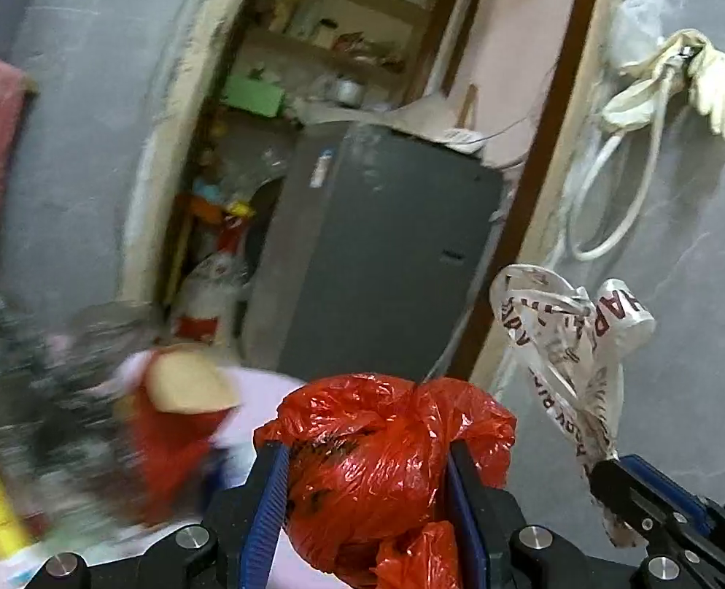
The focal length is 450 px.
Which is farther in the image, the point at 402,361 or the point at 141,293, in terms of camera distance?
the point at 402,361

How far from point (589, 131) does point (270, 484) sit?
2.963ft

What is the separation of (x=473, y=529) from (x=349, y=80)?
6.680ft

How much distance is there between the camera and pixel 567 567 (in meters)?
0.061

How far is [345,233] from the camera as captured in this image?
108.9cm

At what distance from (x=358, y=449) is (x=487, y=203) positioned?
1193mm

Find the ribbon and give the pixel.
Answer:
[569,357]

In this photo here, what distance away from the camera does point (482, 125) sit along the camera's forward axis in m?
1.459

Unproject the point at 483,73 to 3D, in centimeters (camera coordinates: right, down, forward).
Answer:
(45.7, -85.0, 151.8)

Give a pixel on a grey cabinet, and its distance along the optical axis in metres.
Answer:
(378, 255), 1.140 metres

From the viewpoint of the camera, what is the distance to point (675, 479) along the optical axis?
55.5cm

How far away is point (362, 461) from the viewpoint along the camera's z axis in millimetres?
109

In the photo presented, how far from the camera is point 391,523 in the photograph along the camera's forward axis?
0.327ft

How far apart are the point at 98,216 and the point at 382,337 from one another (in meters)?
0.810

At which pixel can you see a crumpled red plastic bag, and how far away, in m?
(378,474), 0.106 m

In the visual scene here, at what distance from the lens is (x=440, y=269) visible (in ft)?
3.991

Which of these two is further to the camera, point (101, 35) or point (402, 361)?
point (402, 361)

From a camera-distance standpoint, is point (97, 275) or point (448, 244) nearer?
point (97, 275)

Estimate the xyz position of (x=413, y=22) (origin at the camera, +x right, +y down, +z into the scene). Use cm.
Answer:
(24.4, -131.5, 186.0)

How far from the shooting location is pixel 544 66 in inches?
46.19
